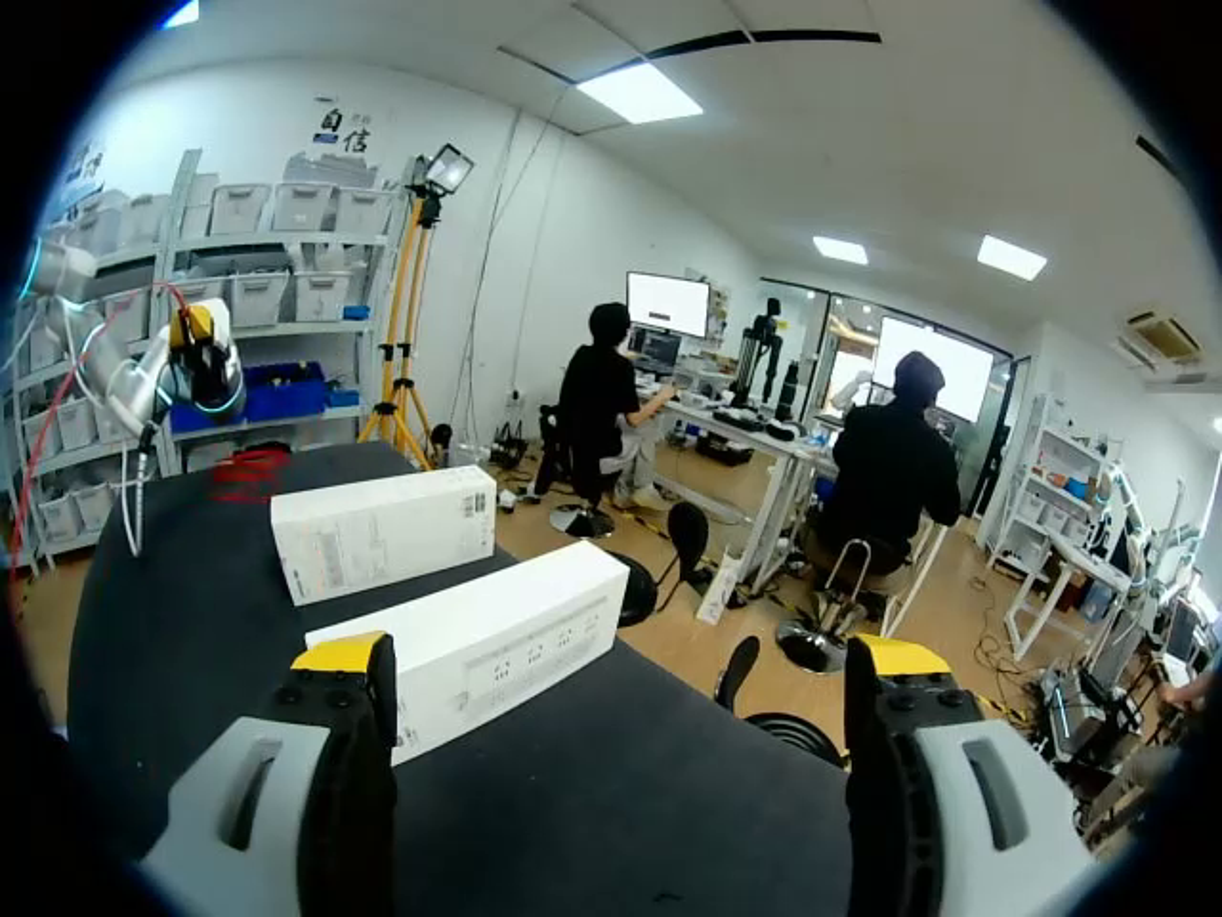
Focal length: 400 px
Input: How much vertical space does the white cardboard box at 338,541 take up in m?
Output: 0.113
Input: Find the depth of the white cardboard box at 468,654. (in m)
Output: 0.241
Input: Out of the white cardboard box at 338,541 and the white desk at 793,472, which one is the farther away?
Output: white desk
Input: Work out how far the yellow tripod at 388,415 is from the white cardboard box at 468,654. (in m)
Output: 1.881
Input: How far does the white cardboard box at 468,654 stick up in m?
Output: 0.111
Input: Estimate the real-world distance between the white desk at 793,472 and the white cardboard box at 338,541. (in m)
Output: 1.754
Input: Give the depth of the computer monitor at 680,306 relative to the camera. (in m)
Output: 2.335
